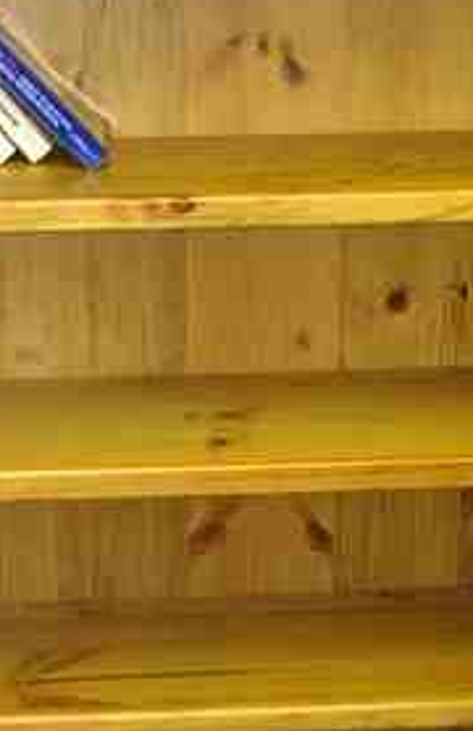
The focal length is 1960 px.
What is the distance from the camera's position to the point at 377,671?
2247 millimetres

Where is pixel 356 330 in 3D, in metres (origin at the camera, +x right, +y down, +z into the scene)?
(0.14, -0.04, 2.34)

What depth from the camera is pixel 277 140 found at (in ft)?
7.29

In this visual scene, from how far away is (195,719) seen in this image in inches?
84.5

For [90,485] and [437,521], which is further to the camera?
[437,521]

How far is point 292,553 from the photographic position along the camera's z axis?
243 centimetres

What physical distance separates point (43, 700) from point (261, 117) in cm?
70

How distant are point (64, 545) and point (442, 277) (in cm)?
56

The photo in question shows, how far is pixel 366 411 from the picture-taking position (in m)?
2.22

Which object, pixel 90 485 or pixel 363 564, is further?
pixel 363 564

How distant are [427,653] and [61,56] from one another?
804 mm

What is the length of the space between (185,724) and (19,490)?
0.33 m

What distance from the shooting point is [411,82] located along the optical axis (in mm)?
2249

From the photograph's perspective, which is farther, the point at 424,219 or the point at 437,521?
the point at 437,521

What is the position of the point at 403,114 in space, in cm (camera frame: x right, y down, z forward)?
(19, -29, 226)

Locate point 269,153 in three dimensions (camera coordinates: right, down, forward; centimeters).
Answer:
(4, -23, 216)

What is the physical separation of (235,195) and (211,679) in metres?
0.58

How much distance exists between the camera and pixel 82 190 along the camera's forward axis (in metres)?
2.00

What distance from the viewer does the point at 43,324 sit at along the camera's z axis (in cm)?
230

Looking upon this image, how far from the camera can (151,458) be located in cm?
208

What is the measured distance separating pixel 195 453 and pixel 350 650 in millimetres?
360
